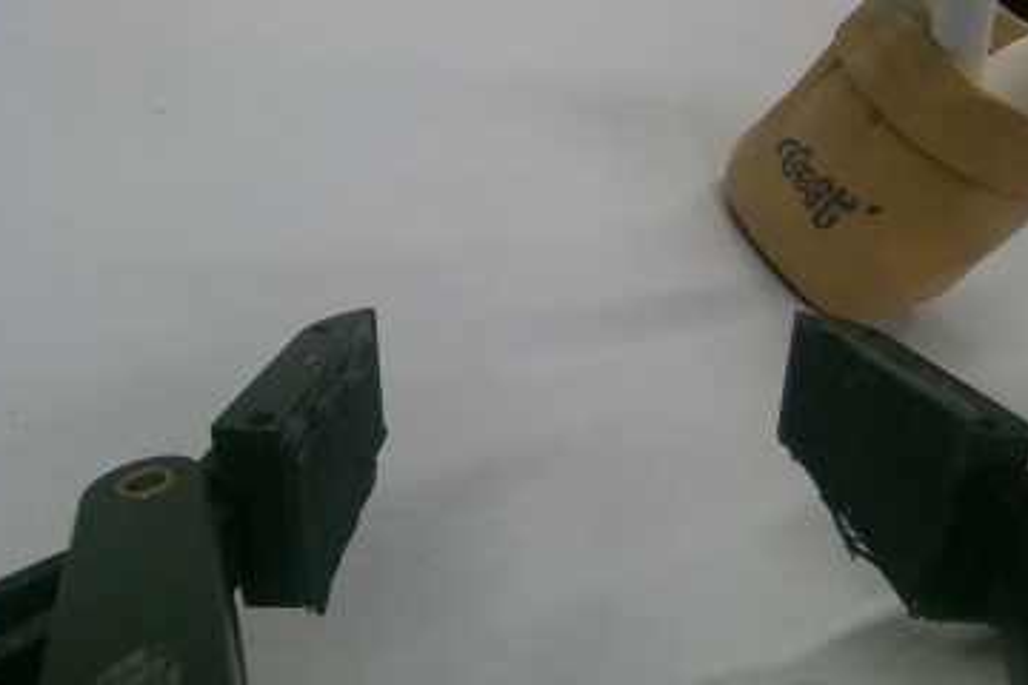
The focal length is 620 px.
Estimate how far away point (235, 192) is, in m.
0.17
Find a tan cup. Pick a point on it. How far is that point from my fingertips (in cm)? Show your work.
Where the fingertips would meet: pixel (574, 353), depth ≈ 11.2 cm
Tan cup: pixel (883, 201), depth ≈ 17.0 cm
Ahead = object depth − fingertip depth = 17.0 − 11.2 = 5.8 cm
Right of the fingertips ≈ 9.0 cm
Down from the fingertips ≈ -4.1 cm
Distance = √(ahead² + right² + down²) = √(5.8² + 9.0² + (-4.1)²) = 11.5 cm
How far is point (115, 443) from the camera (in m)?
0.12
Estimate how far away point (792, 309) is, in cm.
20.1
